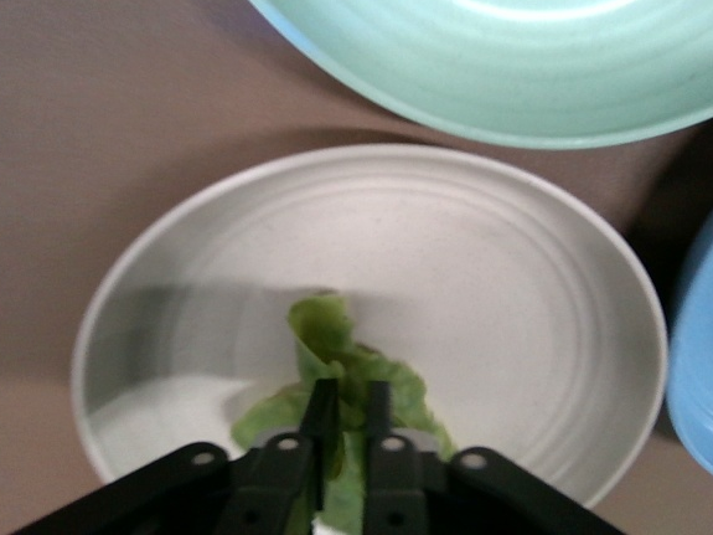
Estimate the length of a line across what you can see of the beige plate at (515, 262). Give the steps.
Actual size ≈ 17.8 cm
Opposite edges: (90, 303), (666, 335)
Size in pixels = √((666 - 90)² + (335 - 303)²) = 577 px
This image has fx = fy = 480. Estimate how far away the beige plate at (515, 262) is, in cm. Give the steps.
Depth = focal length × actual size / size in pixels = 480 × 17.8 / 577 = 14.8 cm
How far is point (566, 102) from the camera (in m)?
0.126
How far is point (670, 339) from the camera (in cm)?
16.1
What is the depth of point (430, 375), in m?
0.181
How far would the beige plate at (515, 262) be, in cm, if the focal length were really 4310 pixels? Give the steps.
Depth = focal length × actual size / size in pixels = 4310 × 17.8 / 577 = 133.0 cm
